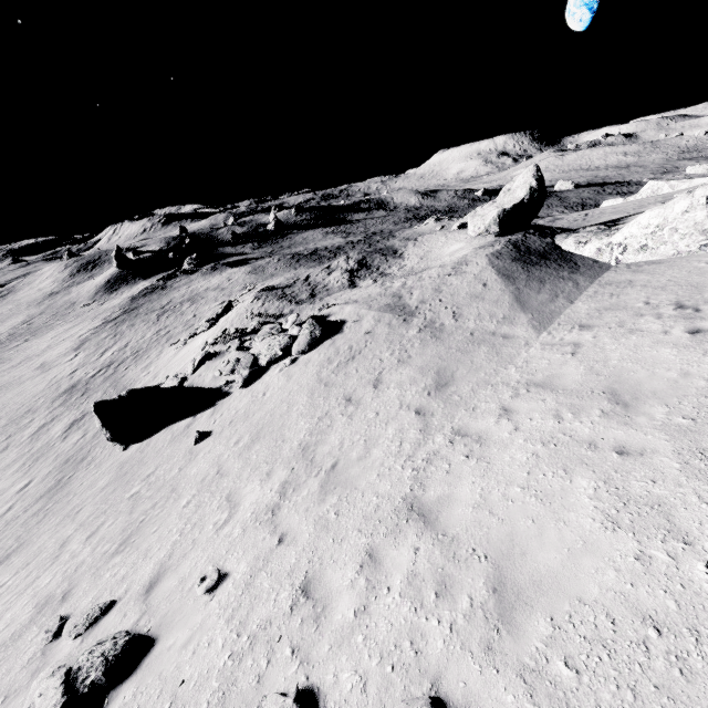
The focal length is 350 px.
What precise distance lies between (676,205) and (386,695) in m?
15.0

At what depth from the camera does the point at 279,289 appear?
25656 mm

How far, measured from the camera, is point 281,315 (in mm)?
20531

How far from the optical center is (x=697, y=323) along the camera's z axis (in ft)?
24.9

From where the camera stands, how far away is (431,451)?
7426mm

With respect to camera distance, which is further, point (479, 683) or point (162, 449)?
point (162, 449)

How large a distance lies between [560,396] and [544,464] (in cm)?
207

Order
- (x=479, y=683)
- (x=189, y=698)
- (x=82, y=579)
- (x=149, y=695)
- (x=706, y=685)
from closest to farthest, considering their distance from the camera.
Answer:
1. (x=706, y=685)
2. (x=479, y=683)
3. (x=189, y=698)
4. (x=149, y=695)
5. (x=82, y=579)

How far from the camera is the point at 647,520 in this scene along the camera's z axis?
4.26 meters

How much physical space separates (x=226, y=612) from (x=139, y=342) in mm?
31628

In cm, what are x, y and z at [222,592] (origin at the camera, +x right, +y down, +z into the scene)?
(-234, 426, 633)

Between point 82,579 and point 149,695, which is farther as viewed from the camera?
point 82,579

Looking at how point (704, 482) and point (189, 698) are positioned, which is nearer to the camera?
point (704, 482)

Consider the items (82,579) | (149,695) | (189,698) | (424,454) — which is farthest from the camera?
(82,579)

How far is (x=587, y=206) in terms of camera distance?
2965 inches

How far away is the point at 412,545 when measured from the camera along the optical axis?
5.49m

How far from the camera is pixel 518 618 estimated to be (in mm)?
3945

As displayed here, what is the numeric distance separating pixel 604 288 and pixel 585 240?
4362 millimetres

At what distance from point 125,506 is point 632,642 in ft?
41.4

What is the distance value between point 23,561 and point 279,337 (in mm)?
10907

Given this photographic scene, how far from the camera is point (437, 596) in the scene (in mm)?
4586

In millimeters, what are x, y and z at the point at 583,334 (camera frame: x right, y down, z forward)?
(6034, -509, 9305)

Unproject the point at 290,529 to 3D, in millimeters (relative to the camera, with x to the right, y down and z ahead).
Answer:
(-1260, 3473, 7012)
